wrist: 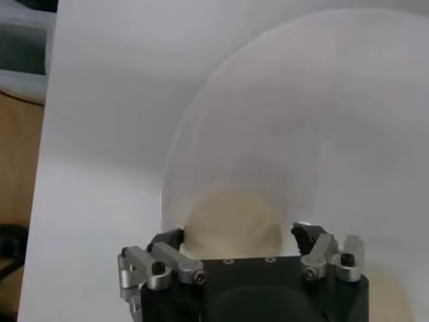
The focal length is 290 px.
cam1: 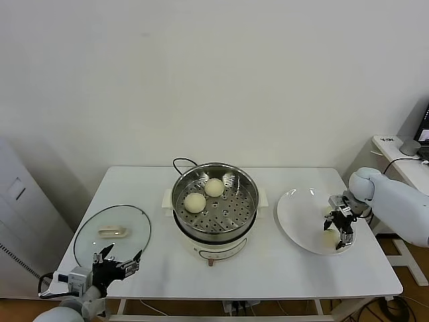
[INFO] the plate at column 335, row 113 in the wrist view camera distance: 24.3 cm
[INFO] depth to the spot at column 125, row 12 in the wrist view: 25.7 cm
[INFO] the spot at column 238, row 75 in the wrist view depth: 24.2 cm
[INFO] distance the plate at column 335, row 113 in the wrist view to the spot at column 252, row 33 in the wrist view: 10.0 cm
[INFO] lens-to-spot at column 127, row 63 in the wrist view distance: 25.6 cm
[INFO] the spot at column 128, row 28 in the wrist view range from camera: 25.6 cm
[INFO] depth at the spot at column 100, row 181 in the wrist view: 25.5 cm
